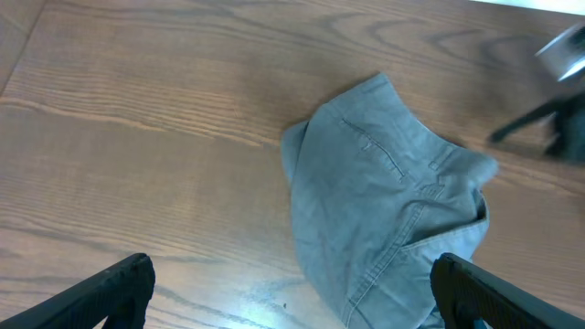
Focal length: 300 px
The side-to-side move that centers the gripper on the grey cloth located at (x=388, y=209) is 132mm to the right.
Looking down the gripper's axis, the fingertips are behind the grey cloth by 275mm.
